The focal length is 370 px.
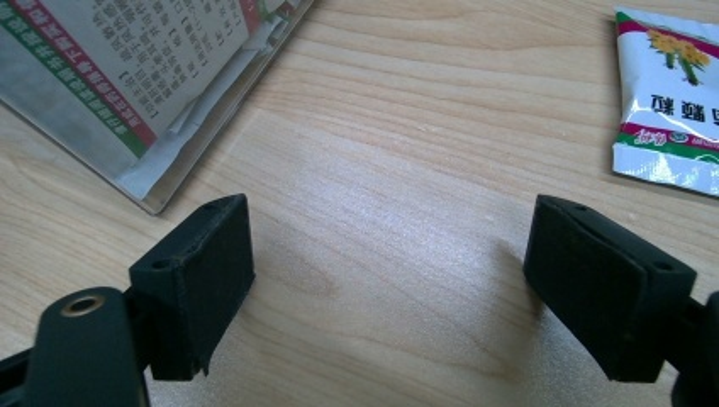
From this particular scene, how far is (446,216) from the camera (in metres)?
0.109

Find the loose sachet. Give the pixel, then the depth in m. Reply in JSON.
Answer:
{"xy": [670, 97], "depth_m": 0.118}

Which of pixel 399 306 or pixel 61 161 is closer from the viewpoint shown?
pixel 399 306

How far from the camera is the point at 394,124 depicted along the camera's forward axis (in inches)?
4.94

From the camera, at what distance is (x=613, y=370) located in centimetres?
6.5

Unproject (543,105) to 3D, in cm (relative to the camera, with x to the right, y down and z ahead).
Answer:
(6.5, -3.4, 13.0)

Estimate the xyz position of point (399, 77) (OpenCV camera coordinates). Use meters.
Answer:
(0.015, -0.047, 0.136)

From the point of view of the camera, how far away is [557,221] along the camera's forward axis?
7.8cm

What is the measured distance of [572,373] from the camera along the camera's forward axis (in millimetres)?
90

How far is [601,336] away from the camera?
6.7cm

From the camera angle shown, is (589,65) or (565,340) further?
(589,65)

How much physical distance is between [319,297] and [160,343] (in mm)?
43

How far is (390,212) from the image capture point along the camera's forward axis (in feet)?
0.361

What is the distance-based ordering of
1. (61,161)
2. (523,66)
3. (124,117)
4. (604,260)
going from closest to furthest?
1. (604,260)
2. (124,117)
3. (61,161)
4. (523,66)

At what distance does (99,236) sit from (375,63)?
0.108m

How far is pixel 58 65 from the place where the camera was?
70 mm

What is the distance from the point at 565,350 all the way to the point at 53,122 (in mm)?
127

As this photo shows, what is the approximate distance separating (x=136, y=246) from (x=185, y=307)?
5.6 cm
